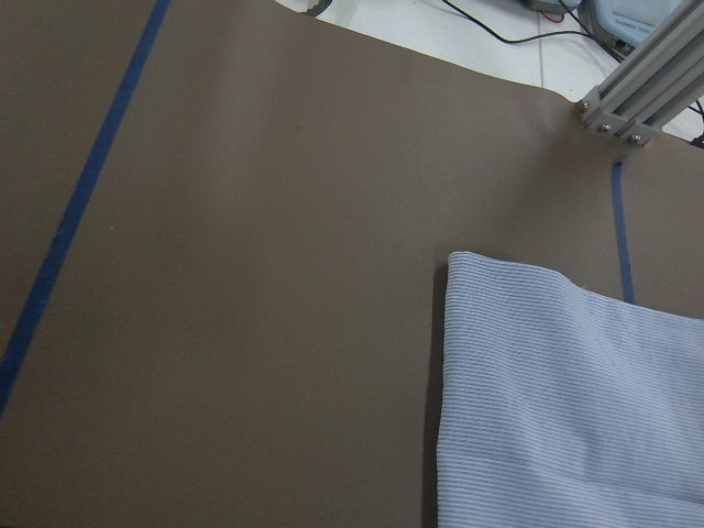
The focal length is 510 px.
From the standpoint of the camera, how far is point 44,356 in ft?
0.89

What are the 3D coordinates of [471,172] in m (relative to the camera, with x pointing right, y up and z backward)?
(0.094, 0.075, -0.405)

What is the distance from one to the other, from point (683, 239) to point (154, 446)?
1.447ft

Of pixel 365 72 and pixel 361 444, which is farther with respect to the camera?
pixel 365 72

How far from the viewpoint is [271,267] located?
32.6 cm

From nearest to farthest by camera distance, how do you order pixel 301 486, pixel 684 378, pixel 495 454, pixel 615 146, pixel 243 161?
pixel 301 486 < pixel 495 454 < pixel 243 161 < pixel 684 378 < pixel 615 146

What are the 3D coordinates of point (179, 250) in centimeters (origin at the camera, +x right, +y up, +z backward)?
(-10.6, 1.0, -31.4)

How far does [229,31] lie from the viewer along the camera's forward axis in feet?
1.29

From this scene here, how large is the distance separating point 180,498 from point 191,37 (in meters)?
0.32

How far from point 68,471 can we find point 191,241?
0.14m

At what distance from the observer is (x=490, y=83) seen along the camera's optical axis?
45.2 cm

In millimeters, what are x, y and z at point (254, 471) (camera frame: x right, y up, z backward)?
(-53, -111, -277)

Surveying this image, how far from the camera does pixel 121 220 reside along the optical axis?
311 mm

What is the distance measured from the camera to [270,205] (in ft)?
1.13

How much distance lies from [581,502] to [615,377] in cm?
9.3

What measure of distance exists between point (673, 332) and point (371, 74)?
313 millimetres

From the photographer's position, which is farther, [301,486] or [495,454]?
[495,454]

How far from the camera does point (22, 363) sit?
267mm

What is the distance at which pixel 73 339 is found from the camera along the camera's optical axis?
0.28 meters

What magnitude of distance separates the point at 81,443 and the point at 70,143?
18.4cm

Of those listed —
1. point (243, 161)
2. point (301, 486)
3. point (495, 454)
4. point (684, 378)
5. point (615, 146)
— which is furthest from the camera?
point (615, 146)

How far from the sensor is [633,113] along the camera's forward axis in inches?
17.34

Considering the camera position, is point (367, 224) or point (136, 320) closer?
point (136, 320)
